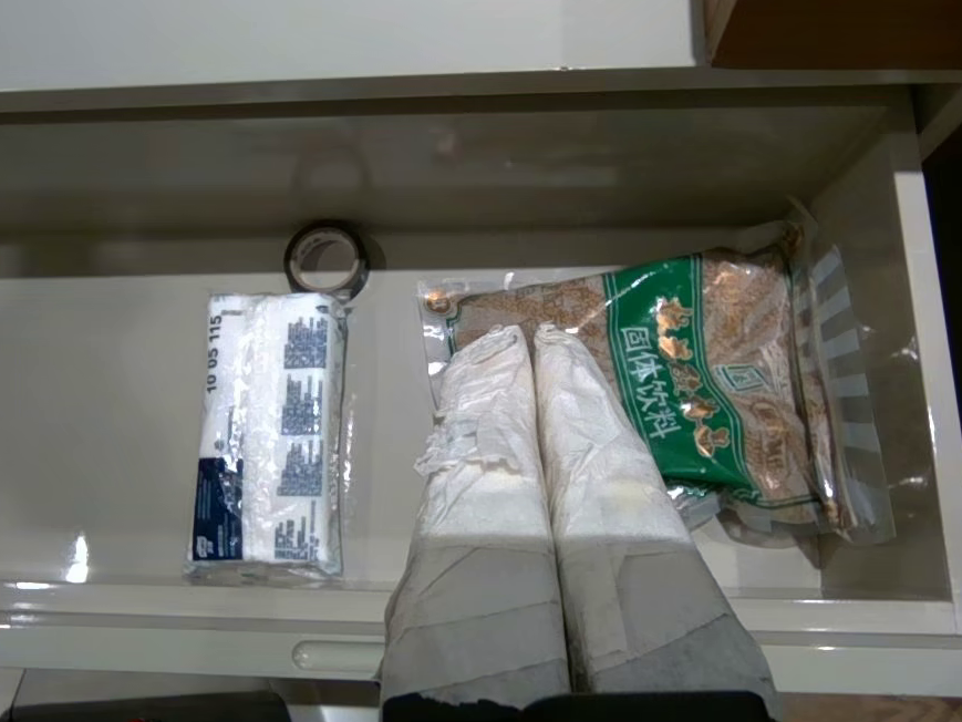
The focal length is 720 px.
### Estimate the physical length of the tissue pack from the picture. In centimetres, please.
~17.9 cm

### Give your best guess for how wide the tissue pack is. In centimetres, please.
~9.1 cm

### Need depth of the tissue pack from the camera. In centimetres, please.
~46.6 cm

